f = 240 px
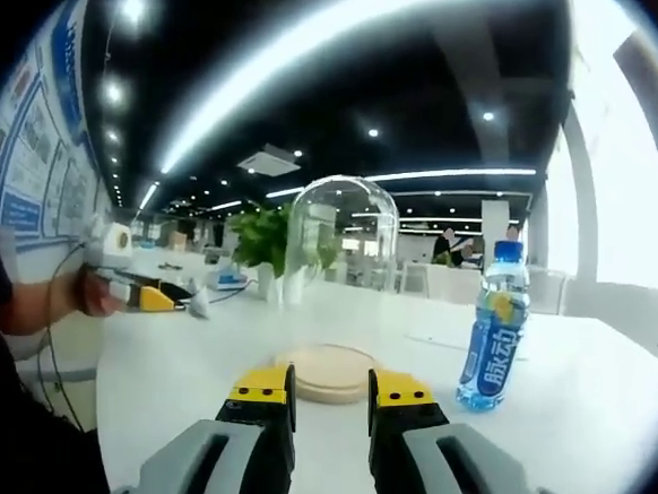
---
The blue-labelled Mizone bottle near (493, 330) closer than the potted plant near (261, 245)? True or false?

True

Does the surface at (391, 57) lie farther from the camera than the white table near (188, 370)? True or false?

True

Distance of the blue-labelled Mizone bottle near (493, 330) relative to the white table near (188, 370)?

~38cm

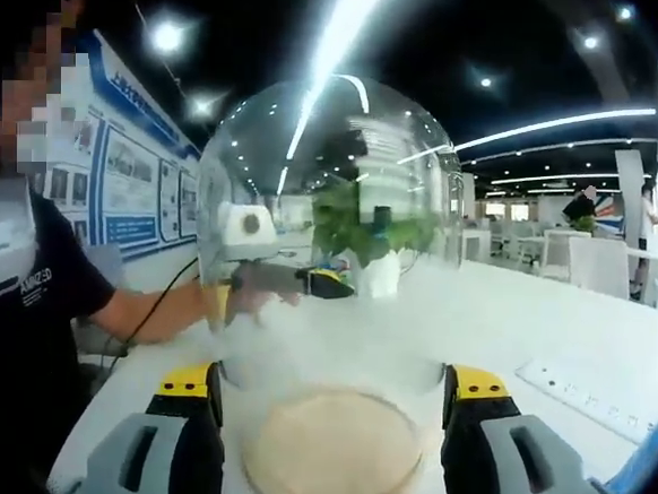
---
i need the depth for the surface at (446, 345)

~33cm

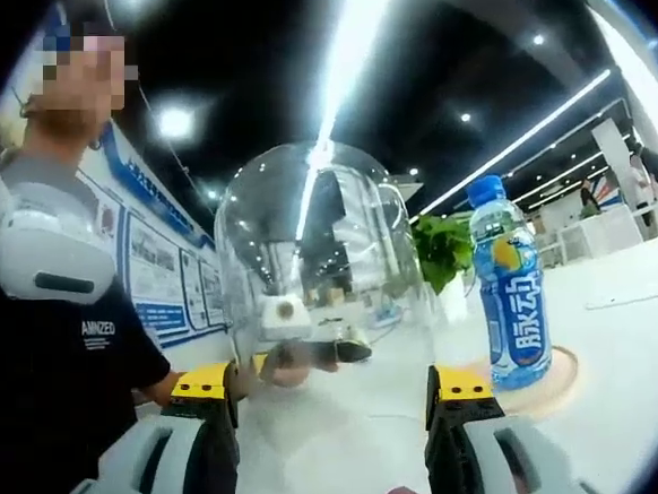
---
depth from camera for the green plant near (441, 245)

~56cm

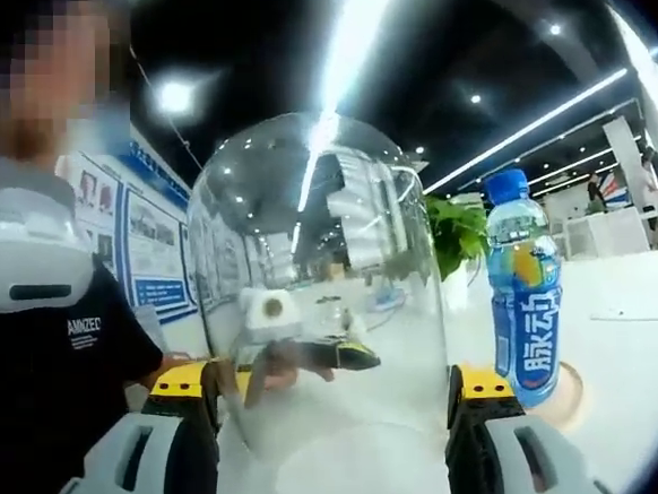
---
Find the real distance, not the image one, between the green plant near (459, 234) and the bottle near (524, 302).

~41cm

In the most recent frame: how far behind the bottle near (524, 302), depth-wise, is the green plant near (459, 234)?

~37cm

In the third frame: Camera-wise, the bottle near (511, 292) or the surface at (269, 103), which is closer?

The bottle near (511, 292)

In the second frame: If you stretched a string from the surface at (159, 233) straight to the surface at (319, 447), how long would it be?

~299cm

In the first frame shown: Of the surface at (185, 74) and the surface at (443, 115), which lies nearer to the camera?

The surface at (185, 74)

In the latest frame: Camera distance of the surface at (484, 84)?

~196cm

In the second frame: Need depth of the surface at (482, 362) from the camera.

~26cm

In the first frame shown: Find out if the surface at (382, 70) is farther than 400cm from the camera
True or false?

False

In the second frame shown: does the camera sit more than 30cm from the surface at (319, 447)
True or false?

False

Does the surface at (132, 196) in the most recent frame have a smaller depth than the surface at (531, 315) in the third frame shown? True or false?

False

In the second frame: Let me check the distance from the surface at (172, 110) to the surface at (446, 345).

~361cm

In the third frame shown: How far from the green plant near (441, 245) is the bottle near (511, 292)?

~42cm

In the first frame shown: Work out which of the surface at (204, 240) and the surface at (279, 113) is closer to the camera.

The surface at (279, 113)

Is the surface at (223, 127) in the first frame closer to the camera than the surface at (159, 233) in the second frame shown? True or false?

False

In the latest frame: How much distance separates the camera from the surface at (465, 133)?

~298cm

